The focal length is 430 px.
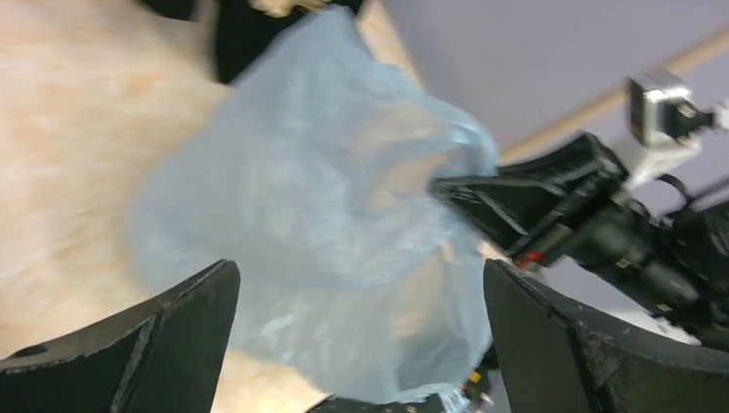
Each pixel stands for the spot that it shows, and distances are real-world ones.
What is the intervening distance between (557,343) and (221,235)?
0.314 meters

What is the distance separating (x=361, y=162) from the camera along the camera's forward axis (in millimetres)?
323

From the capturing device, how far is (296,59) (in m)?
0.326

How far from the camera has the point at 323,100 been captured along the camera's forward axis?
32.2 centimetres

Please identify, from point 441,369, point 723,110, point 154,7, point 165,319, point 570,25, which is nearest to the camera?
point 165,319

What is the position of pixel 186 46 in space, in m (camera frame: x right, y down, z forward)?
(-0.246, -0.222, 0.589)

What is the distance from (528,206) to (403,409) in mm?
383

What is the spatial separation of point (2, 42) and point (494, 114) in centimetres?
76.0

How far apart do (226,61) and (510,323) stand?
1.855 feet

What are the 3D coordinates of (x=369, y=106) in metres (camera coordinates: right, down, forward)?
(0.004, -0.073, 0.313)

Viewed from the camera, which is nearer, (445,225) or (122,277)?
(445,225)

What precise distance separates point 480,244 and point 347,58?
18.1cm

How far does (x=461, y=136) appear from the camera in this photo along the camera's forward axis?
0.971 ft

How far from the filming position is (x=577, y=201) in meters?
0.295

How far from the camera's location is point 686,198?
0.326m

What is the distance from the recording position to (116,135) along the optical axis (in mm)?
492

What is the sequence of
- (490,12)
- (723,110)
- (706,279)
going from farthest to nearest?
(490,12), (706,279), (723,110)

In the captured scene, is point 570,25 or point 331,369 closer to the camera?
point 331,369

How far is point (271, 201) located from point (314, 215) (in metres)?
0.036

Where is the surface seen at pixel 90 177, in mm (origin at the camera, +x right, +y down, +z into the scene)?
(-299, -31, 461)

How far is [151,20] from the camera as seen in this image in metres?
0.571

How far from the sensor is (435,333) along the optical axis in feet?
1.193

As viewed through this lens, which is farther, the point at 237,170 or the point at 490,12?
the point at 490,12
